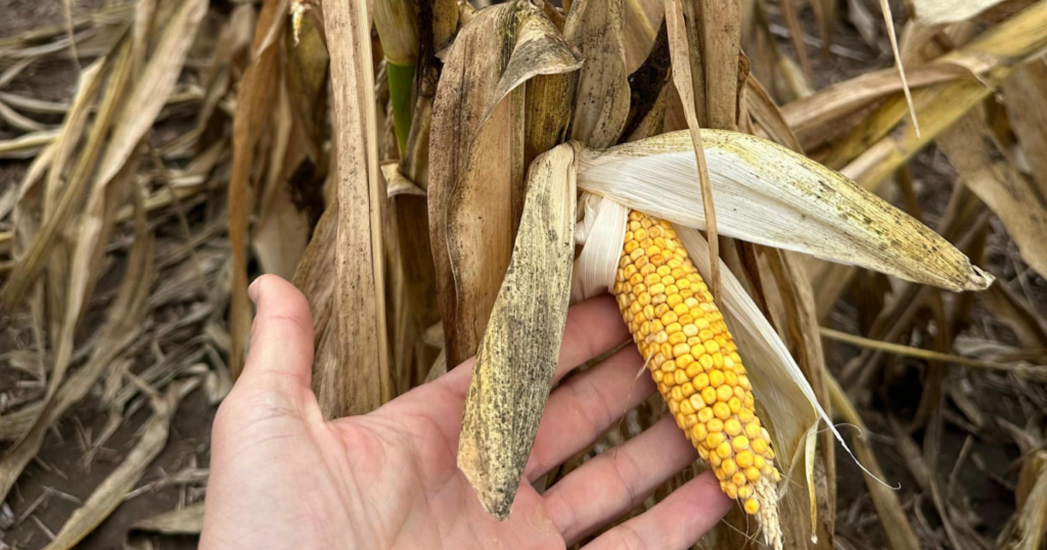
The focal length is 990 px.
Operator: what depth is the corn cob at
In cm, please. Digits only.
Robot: 34.7
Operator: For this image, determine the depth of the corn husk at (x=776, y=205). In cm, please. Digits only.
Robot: 34.8
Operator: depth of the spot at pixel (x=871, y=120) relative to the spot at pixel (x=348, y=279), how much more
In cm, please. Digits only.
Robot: 8.0
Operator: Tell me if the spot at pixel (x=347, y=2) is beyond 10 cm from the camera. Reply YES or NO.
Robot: YES
